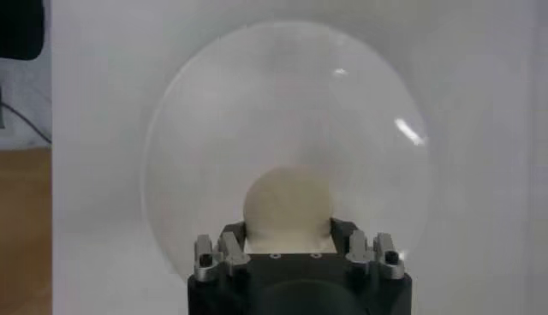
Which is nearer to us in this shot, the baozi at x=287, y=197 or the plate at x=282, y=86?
The baozi.
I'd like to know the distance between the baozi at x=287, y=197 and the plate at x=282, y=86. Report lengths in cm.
13.0cm.
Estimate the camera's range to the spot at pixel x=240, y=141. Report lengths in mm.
294mm.
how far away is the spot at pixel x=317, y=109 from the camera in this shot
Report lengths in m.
0.312m.
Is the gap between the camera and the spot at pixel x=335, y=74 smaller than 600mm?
Yes.
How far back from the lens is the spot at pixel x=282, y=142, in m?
0.306m.
